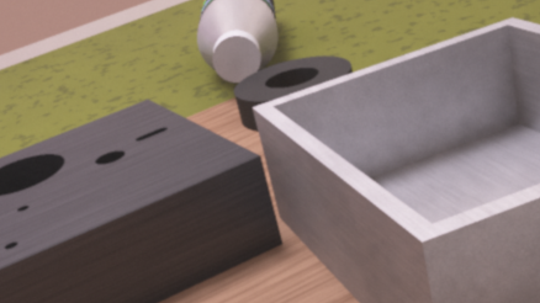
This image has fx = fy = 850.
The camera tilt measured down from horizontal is 22 degrees.
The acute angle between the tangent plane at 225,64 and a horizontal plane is 90 degrees.
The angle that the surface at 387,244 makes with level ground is 90 degrees.
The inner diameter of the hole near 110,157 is 14 mm.
